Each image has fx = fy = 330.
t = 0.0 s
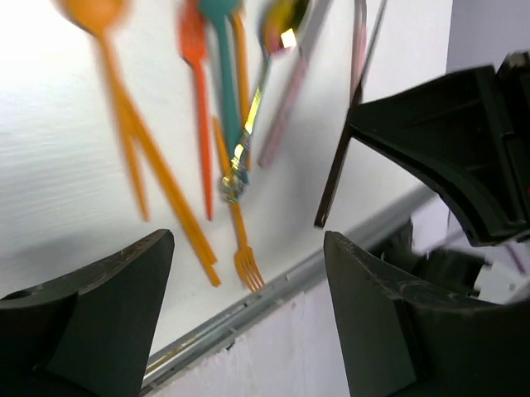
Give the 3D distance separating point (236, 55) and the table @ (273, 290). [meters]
I get 0.255 m.

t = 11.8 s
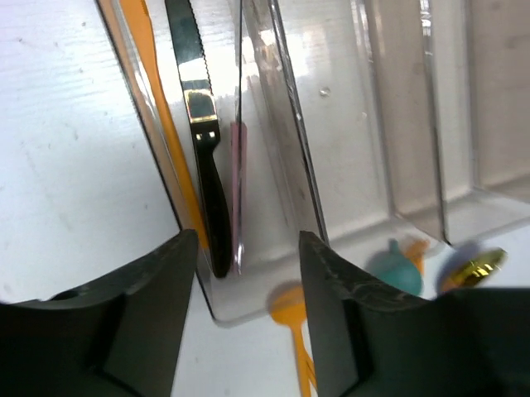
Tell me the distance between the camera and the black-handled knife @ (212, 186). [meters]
Somewhere near 0.228 m.

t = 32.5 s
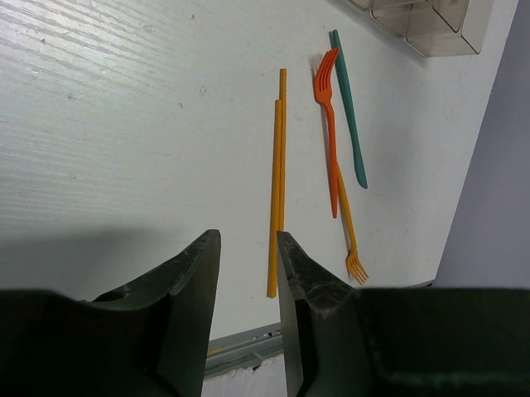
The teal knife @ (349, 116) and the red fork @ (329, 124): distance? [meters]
About 0.036 m apart.

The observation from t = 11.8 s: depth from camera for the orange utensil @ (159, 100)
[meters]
I'd estimate 0.208 m.

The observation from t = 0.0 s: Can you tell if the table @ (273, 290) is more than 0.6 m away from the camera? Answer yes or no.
no

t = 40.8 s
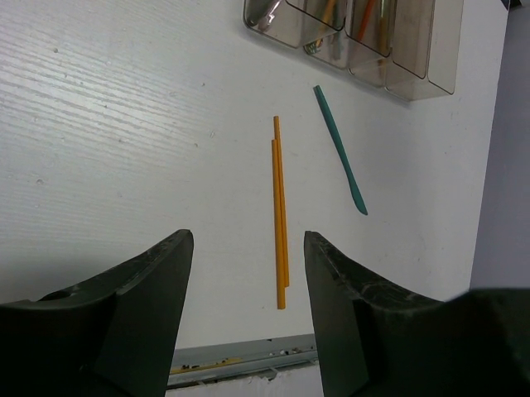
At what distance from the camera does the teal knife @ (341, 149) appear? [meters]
Approximately 0.404 m.

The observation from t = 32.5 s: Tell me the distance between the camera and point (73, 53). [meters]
I'd estimate 0.168 m.

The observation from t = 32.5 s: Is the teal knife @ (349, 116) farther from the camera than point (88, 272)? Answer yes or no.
yes

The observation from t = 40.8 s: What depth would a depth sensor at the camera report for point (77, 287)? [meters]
About 0.083 m from the camera.

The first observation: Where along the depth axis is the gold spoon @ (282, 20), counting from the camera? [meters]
The depth is 0.278 m.

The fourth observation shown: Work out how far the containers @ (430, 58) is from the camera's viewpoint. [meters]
Its depth is about 0.439 m.

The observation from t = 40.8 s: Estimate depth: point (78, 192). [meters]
About 0.242 m from the camera.

